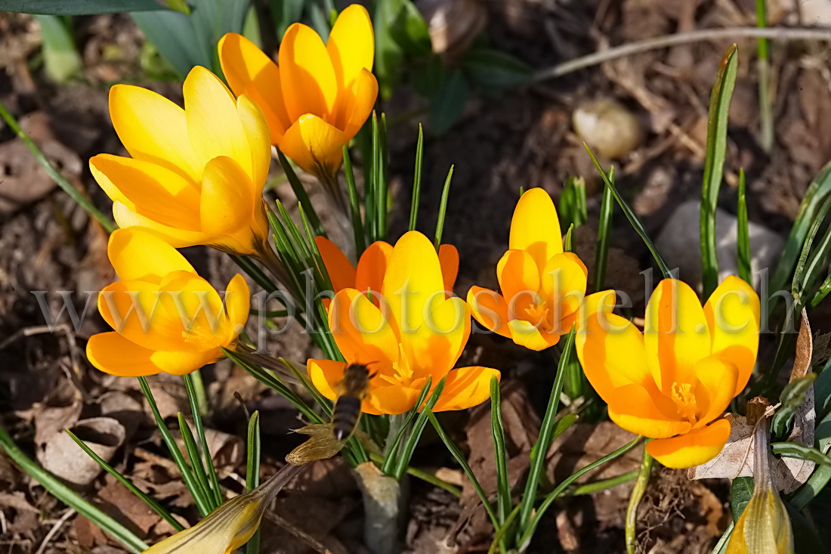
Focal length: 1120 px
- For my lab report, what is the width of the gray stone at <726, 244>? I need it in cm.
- 2.7 cm, roughly.
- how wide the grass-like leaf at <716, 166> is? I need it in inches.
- The grass-like leaf at <716, 166>: about 0.2 in.
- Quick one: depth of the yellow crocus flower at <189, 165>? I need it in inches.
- Roughly 10.8 in.
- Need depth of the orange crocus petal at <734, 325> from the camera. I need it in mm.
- 257 mm or so.
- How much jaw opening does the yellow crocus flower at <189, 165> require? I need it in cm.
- Approximately 4.2 cm.
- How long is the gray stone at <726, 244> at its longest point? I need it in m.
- 0.040 m end to end.
